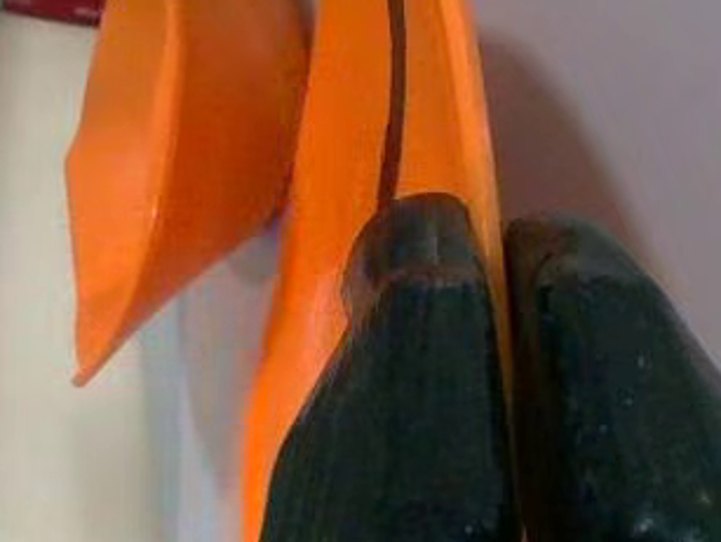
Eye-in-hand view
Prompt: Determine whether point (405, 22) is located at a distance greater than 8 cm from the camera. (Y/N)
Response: Y

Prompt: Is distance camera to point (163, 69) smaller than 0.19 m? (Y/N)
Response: N

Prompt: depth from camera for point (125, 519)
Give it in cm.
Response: Its depth is about 46.9 cm.

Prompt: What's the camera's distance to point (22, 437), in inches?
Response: Looks like 19.2 in.

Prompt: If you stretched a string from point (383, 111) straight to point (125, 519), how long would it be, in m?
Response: About 0.326 m.

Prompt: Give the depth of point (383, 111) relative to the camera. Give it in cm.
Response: It's about 20.2 cm away.

